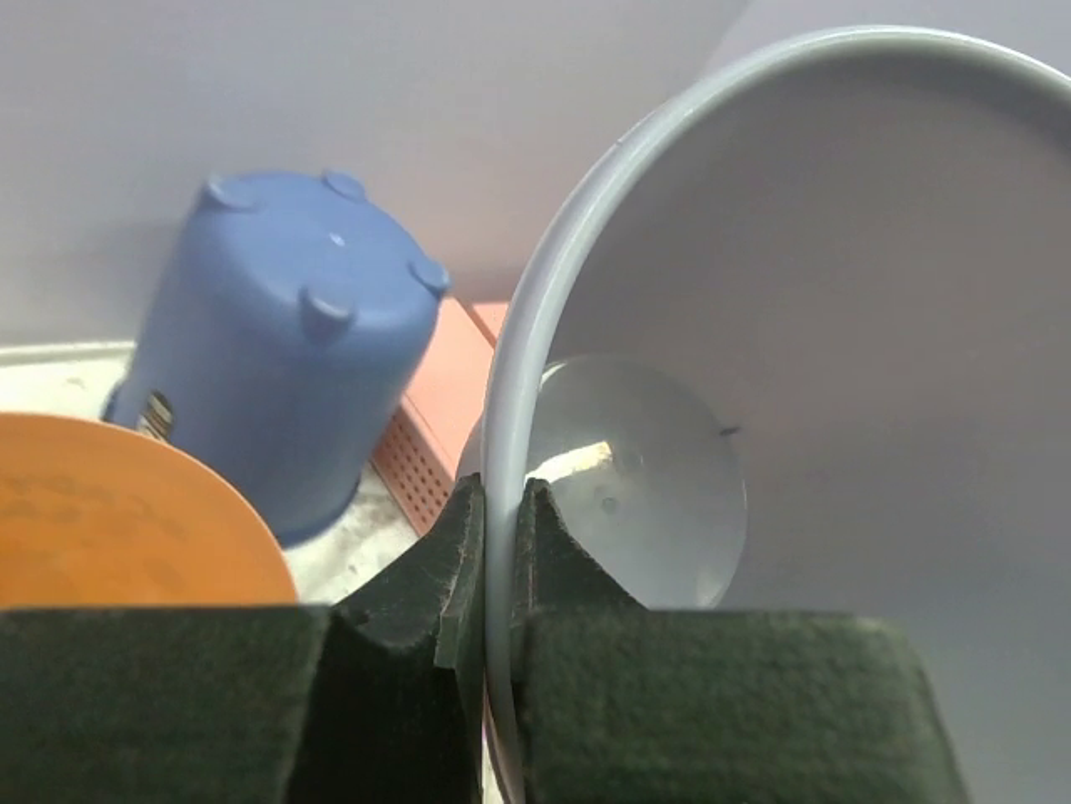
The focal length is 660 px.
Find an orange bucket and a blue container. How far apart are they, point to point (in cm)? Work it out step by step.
Orange bucket: pixel (112, 518), depth ≈ 36.3 cm
Blue container: pixel (288, 330), depth ≈ 44.6 cm
Gap in the image plane ≈ 13.3 cm
Depth gap = 44.6 - 36.3 = 8.3 cm
Straight-line distance = √(gap in the image plane² + depth gap²) = √(13.3² + 8.3²) = 15.7 cm
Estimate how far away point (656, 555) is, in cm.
24.4
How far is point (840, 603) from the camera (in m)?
0.253
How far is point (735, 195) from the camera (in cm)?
20.0
